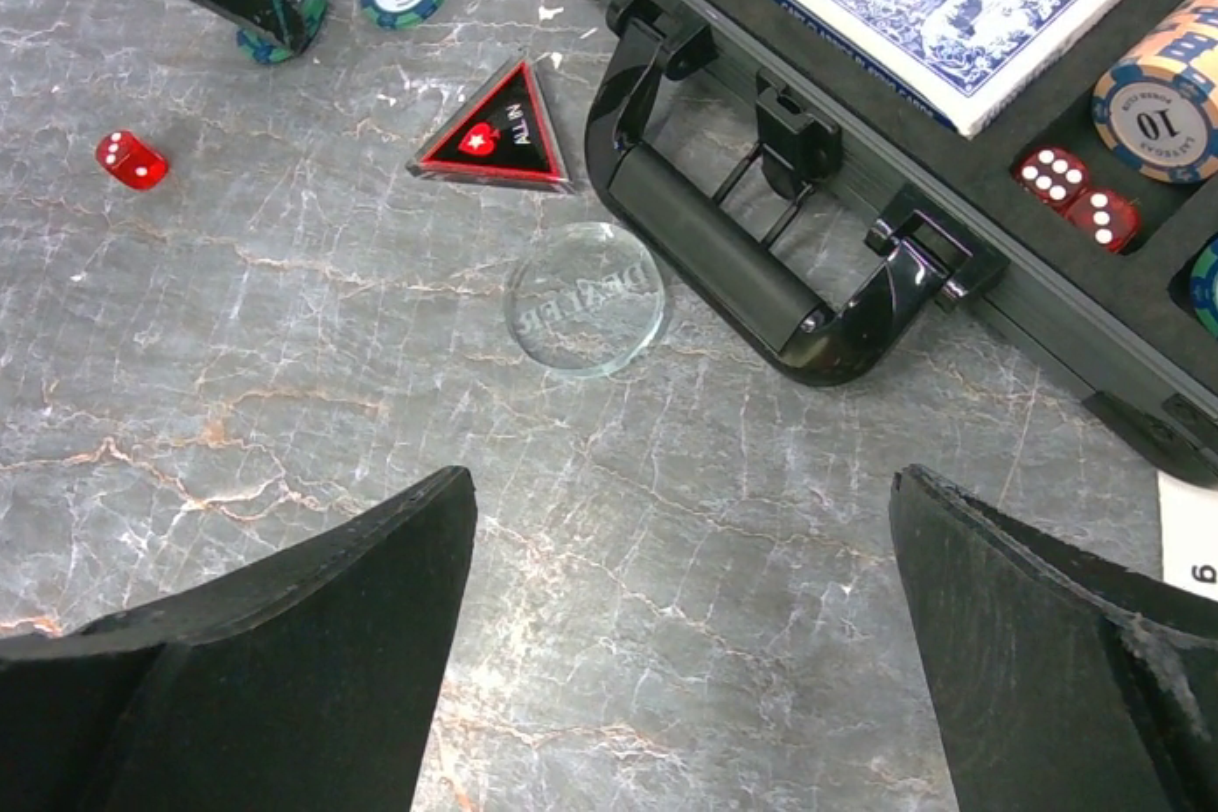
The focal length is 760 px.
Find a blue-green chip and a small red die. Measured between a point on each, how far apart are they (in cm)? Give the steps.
Blue-green chip: pixel (396, 11), depth ≈ 32.7 cm
Small red die: pixel (1103, 212), depth ≈ 20.4 cm
Difference across the image ≈ 26.7 cm
Depth difference = 32.7 − 20.4 = 12.3 cm
Distance = √(difference across the image² + depth difference²) = √(26.7² + 12.3²) = 29.4 cm
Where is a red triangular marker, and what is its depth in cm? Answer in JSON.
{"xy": [494, 147], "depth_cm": 29.2}
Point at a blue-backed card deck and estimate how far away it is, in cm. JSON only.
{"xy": [952, 34], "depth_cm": 21.4}
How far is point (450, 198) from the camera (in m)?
0.298
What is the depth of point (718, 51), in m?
0.249
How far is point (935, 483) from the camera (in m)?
0.128
